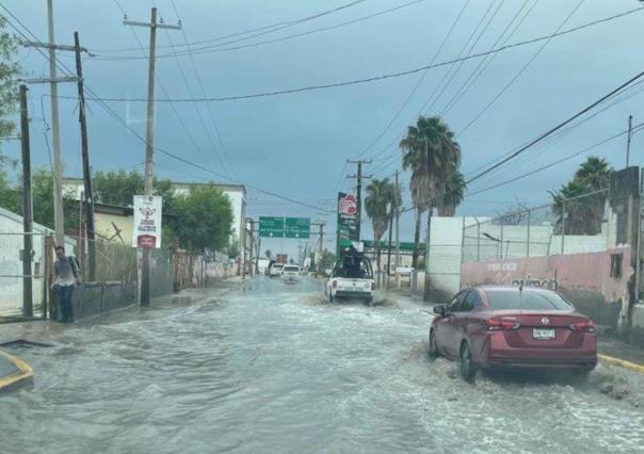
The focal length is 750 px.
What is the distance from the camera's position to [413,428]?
805cm

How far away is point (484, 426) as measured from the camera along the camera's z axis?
26.8 feet

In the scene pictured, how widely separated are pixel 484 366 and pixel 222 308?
18.3m

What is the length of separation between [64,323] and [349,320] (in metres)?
9.02

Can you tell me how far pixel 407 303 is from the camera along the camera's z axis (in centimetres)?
3659

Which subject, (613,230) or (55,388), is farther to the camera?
(613,230)

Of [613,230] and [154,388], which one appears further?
[613,230]

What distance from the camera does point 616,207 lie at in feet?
56.7

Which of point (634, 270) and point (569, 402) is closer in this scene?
point (569, 402)

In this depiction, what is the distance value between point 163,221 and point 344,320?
31.0 metres

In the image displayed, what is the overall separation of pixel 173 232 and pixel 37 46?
29657 millimetres

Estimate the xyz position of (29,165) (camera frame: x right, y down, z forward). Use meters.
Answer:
(-7.70, -1.61, 19.66)

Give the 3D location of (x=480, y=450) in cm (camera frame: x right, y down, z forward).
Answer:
(151, 214, 715)

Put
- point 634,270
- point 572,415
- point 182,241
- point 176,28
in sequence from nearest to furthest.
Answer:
1. point 572,415
2. point 634,270
3. point 176,28
4. point 182,241

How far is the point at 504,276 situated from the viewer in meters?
28.8

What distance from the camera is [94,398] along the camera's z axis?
956 centimetres

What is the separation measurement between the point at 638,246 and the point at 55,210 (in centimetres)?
1675

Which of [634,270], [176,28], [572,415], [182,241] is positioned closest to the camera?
[572,415]

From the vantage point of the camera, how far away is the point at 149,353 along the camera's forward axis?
1413 centimetres

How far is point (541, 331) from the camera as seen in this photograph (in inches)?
403

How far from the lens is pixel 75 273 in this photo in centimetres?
1800

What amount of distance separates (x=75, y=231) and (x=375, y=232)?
43.5m

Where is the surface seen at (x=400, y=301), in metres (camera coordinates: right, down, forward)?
(4.06, 3.84, 38.72)
